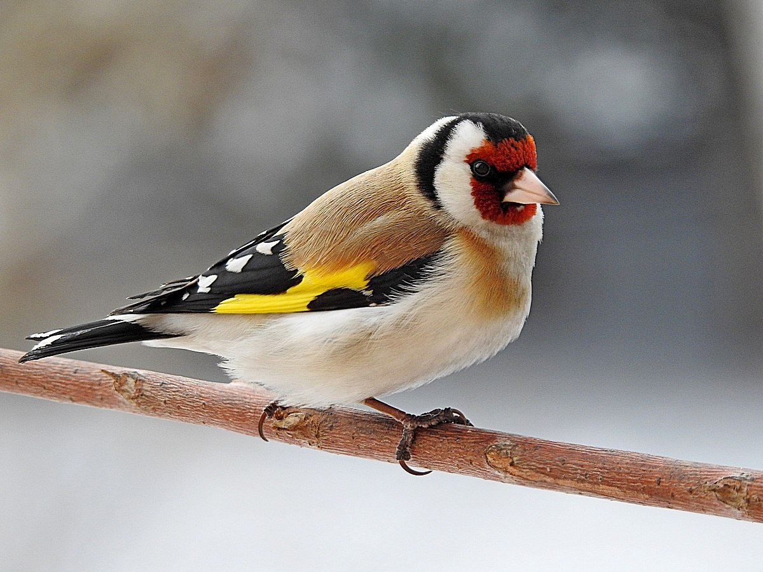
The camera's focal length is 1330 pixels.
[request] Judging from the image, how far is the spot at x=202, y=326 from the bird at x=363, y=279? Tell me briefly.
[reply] Just about 0.041 m.
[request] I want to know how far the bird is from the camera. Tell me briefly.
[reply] About 0.278 m from the camera.
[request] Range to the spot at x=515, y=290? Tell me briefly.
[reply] Somewhere near 0.280 m.
